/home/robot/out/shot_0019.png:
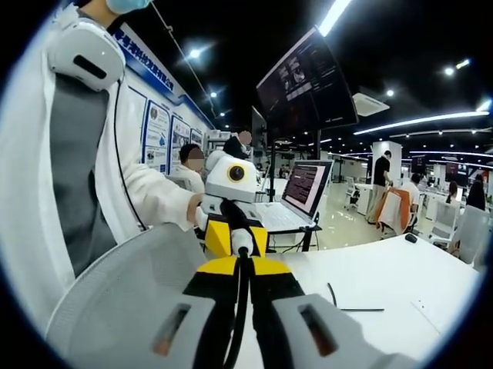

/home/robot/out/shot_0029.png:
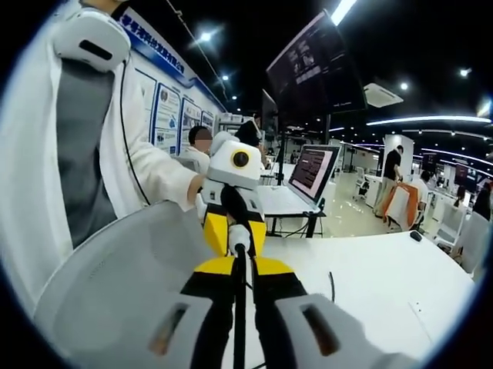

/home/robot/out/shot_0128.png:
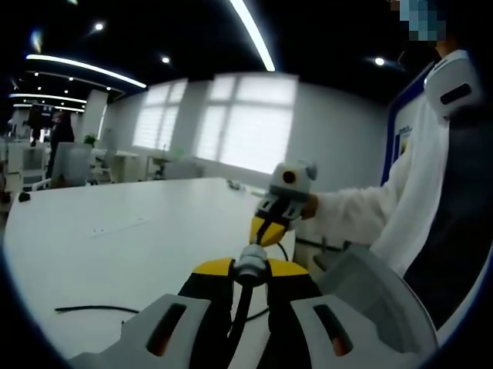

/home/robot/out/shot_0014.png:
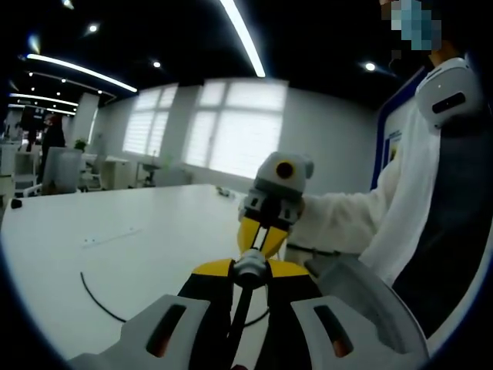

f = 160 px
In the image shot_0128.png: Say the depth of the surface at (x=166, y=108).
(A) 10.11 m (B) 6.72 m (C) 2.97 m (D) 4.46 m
C
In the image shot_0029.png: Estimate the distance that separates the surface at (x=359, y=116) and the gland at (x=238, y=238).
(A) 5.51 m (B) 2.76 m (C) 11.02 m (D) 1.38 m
A
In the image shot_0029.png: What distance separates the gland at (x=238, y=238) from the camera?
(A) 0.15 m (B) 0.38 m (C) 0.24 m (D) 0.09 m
A
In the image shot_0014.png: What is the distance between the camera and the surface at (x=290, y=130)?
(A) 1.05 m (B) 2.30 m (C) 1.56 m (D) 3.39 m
B
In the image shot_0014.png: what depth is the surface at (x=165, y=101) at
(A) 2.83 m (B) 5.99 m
A
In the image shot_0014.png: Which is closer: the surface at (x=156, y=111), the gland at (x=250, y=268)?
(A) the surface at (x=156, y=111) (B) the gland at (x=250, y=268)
B
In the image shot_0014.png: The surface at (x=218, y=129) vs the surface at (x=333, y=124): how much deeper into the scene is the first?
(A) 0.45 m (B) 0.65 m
A
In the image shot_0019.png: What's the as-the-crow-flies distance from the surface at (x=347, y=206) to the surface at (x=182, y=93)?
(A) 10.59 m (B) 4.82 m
B
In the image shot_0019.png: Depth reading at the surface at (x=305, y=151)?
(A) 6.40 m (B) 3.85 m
B
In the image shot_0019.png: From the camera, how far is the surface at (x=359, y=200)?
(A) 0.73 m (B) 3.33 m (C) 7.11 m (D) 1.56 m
B
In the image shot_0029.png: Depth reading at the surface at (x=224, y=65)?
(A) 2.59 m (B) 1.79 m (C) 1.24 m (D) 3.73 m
A
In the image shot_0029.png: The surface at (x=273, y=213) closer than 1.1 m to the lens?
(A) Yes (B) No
A
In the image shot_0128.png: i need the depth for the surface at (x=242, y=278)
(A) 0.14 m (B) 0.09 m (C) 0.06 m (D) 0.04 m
B
